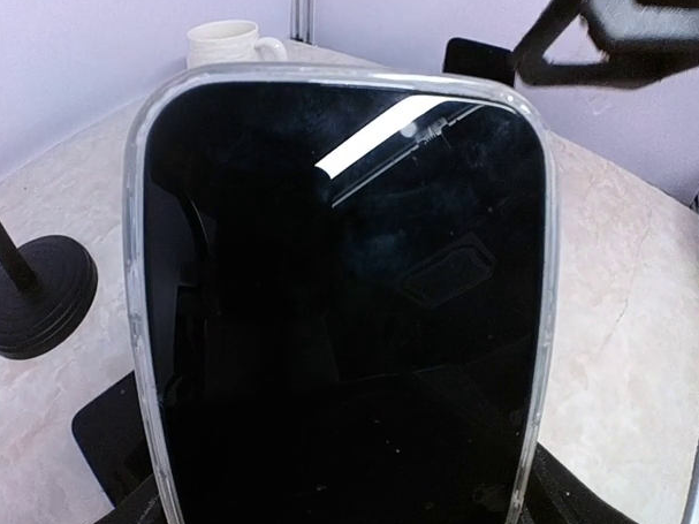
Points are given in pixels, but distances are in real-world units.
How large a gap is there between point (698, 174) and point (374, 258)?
24.75 inches

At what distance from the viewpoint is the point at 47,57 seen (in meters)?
0.352

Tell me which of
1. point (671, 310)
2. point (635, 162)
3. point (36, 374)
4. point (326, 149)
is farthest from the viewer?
point (635, 162)

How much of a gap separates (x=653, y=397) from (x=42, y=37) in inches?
27.47

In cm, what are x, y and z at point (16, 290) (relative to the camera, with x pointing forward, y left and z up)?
(23.5, 25.1, -2.2)

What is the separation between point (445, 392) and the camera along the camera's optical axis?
6.3cm

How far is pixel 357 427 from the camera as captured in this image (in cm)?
6.3

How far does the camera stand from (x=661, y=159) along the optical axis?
1.478ft

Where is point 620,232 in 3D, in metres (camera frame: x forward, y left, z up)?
(0.347, -0.273, 0.030)

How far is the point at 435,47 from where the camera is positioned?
1.889 ft

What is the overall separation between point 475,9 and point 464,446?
2.006 feet

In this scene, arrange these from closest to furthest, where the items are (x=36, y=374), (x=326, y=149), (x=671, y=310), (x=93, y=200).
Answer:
(x=326, y=149)
(x=36, y=374)
(x=671, y=310)
(x=93, y=200)

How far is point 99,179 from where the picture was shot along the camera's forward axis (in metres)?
0.353

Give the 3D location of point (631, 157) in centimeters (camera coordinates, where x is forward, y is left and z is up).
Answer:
(48.1, -41.1, 15.3)

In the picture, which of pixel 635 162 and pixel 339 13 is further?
pixel 339 13

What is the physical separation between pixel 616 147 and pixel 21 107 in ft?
2.624

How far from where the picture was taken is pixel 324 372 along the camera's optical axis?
0.203 feet

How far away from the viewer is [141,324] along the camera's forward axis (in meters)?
0.055

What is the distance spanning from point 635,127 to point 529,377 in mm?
578

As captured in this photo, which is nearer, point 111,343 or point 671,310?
point 111,343

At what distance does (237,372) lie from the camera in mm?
60

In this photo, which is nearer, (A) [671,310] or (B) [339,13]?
(A) [671,310]

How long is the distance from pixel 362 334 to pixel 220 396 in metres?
0.025
